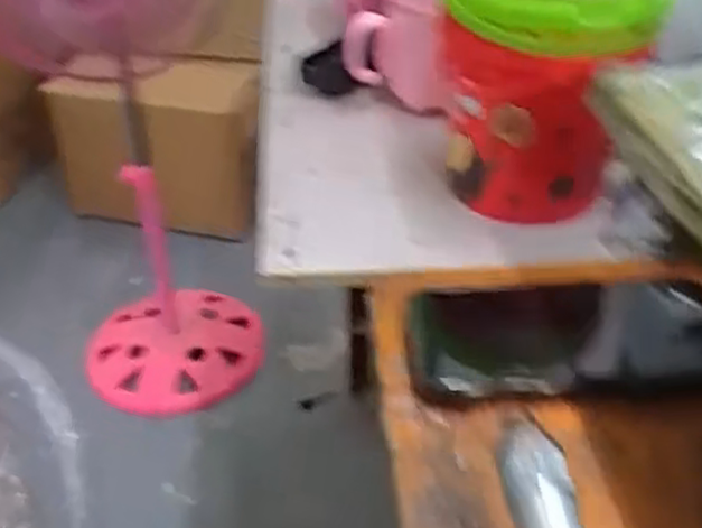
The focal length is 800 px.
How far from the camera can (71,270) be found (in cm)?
178.8

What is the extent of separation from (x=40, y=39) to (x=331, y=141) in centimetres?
75.2

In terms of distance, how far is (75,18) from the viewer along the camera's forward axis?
1.102 meters

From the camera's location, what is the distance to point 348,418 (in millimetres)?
1363

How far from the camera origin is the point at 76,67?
3.825ft

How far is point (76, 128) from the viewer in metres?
1.602

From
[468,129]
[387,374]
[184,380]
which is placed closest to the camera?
[387,374]

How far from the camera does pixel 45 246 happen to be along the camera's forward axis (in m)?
1.799

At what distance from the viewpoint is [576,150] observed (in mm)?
485

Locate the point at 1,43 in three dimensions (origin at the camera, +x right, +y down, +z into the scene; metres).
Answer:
(-0.540, -0.341, 1.240)

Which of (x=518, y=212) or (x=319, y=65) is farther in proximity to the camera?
(x=319, y=65)

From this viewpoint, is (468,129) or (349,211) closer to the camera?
(468,129)

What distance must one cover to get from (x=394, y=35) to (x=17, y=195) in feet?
4.675

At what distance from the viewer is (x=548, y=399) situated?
380 millimetres

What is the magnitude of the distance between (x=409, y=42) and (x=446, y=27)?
8.9 cm

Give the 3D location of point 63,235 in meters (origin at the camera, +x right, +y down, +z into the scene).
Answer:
(-0.628, -0.062, 1.764)

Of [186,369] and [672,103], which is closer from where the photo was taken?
[672,103]

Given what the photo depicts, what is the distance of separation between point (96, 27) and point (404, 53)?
662mm

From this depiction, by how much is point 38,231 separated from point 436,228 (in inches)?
56.98

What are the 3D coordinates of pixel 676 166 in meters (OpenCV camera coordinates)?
(0.123, -0.037, 0.299)

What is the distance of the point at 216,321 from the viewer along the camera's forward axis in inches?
58.60

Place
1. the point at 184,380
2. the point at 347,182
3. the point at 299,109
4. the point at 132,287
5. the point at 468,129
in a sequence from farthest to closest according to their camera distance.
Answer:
1. the point at 132,287
2. the point at 184,380
3. the point at 299,109
4. the point at 347,182
5. the point at 468,129

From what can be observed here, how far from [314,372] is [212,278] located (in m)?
0.455
